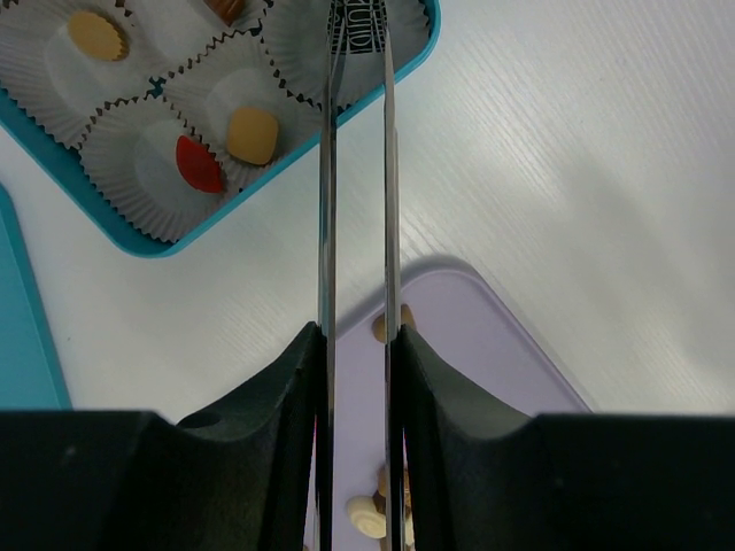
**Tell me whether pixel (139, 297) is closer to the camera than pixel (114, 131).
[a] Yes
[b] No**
b

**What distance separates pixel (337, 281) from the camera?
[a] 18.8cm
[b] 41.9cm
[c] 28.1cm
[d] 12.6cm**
c

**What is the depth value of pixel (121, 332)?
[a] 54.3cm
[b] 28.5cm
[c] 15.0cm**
b

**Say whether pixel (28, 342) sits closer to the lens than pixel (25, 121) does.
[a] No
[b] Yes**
a

